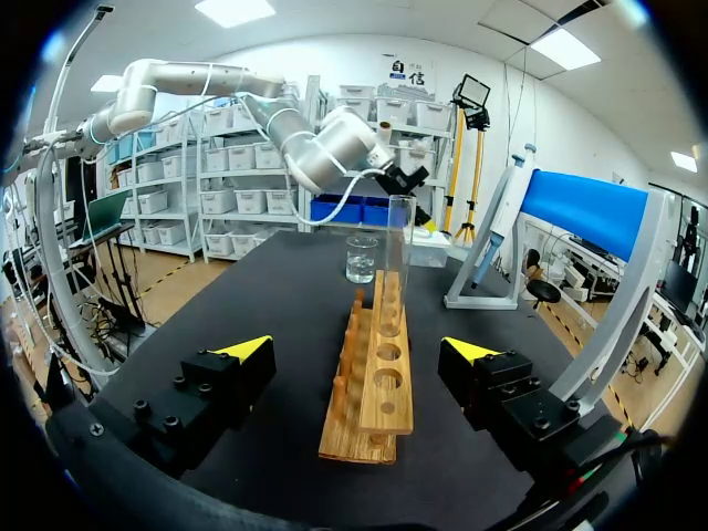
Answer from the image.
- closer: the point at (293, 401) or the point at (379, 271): point at (293, 401)
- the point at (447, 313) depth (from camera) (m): 0.39
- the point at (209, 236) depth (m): 2.04
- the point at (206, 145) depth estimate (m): 2.07
